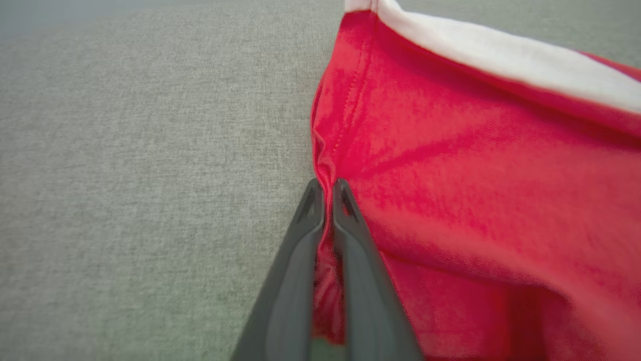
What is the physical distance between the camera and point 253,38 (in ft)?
0.445

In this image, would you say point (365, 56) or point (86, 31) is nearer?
point (365, 56)

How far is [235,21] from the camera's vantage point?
144 mm

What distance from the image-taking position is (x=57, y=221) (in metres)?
0.093

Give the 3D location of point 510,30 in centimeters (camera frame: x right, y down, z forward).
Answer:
(11.5, -8.5, 14.2)

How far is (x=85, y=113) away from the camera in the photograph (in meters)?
0.115

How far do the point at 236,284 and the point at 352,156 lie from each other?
0.212ft

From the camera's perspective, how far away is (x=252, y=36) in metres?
0.137

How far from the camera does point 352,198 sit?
3.41 inches

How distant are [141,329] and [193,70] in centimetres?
11.5

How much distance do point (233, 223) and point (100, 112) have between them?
0.301ft

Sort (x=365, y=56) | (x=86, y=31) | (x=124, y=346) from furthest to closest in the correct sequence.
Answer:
(x=86, y=31) > (x=365, y=56) > (x=124, y=346)

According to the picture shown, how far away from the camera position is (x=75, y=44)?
5.61 inches

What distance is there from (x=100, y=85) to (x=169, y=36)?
0.046 m

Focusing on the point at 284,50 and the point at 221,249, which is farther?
the point at 284,50

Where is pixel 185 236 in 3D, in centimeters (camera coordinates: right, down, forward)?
(-5.0, 2.4, 8.9)

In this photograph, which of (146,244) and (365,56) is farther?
(365,56)

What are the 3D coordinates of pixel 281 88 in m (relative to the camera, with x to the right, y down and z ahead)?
(-0.018, -0.040, 0.117)

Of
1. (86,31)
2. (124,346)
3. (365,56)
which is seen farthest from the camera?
(86,31)

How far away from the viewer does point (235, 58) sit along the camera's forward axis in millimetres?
128

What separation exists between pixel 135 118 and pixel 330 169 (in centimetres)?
9.5

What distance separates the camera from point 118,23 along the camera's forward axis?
15.1 cm
